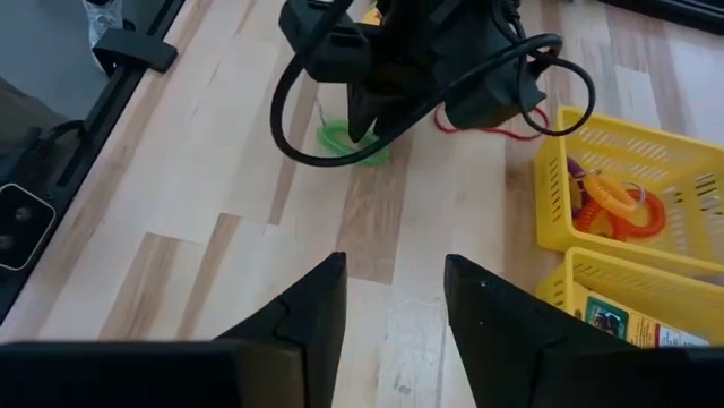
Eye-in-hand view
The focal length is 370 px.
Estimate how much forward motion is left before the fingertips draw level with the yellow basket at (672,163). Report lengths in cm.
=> Approximately 21.6 cm
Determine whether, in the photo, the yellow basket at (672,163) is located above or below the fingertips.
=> Above
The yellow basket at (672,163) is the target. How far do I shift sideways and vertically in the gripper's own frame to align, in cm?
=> Right by 26.1 cm, then down by 2.2 cm
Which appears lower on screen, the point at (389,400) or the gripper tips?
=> The point at (389,400)
